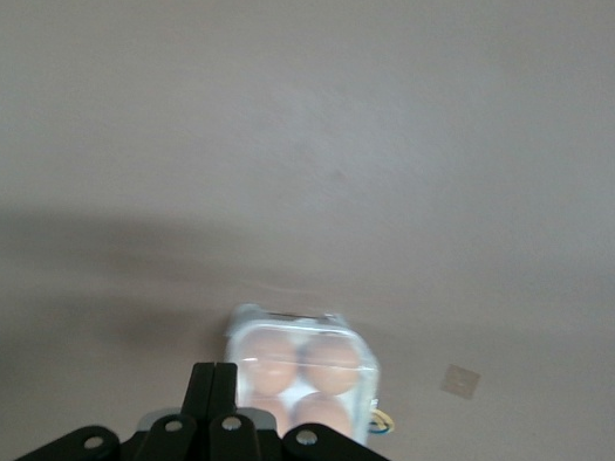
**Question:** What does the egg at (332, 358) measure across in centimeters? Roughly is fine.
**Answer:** 4

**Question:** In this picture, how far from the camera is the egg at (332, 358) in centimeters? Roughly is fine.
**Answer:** 31

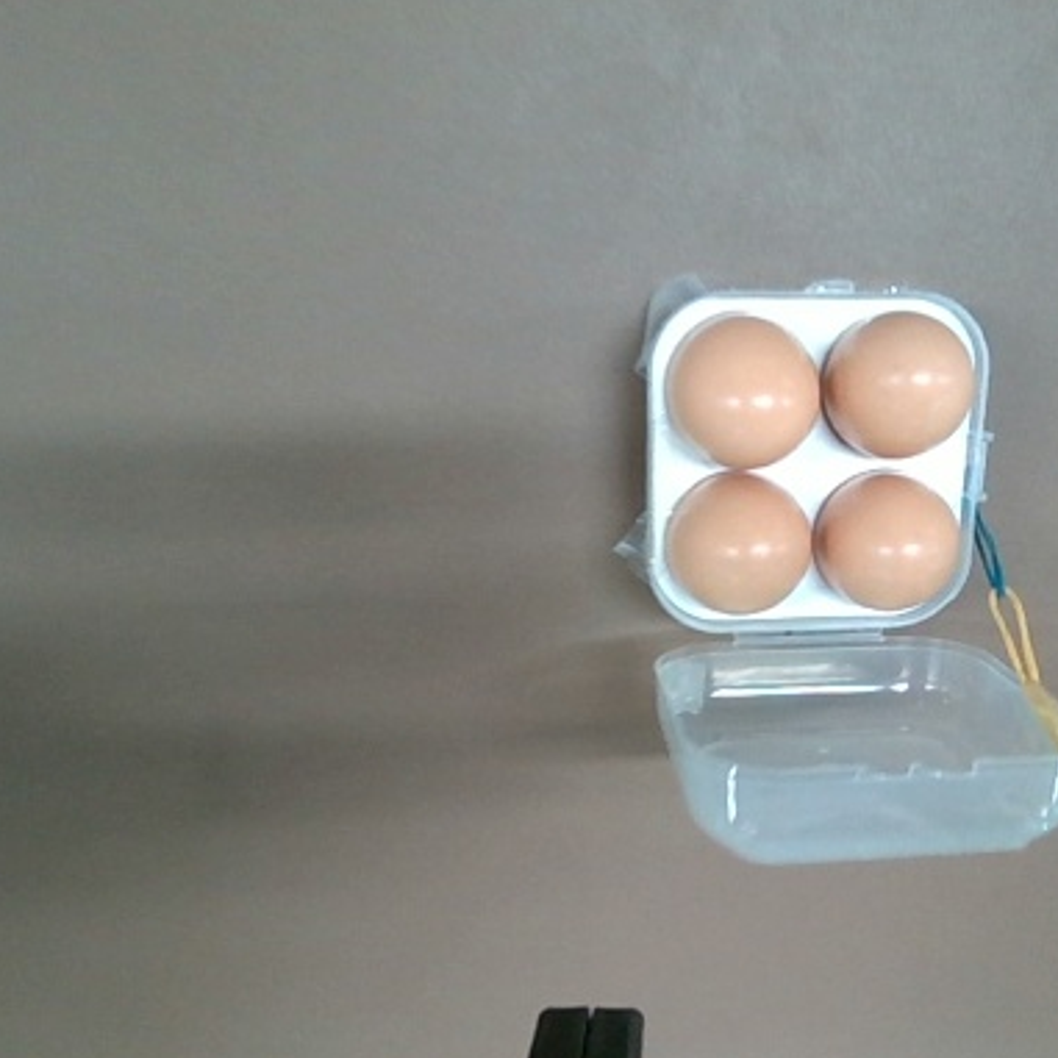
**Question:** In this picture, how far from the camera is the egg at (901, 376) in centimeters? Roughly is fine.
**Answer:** 30

